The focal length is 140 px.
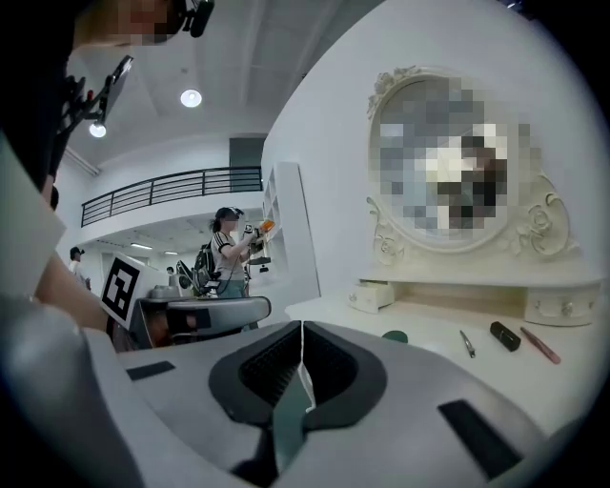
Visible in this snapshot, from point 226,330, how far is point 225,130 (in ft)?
16.645

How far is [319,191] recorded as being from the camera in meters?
1.021

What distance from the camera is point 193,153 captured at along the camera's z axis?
2927 mm

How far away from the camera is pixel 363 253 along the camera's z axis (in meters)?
0.726

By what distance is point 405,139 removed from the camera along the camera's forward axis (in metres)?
0.409

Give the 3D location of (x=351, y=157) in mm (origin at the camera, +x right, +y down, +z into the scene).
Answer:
(240, -478, 666)

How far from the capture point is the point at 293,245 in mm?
1213

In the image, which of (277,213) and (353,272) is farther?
(277,213)

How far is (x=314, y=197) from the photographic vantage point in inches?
44.02

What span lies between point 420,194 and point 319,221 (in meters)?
0.748

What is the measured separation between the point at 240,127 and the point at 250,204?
255.7 centimetres

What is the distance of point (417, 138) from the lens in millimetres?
366

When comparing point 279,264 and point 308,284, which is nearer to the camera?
point 308,284

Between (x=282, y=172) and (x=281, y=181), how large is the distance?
0.093 m

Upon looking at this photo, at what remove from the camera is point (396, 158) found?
463mm

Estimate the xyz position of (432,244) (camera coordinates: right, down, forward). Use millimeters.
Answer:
(395, -13, 366)

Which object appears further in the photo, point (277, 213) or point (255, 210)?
point (255, 210)
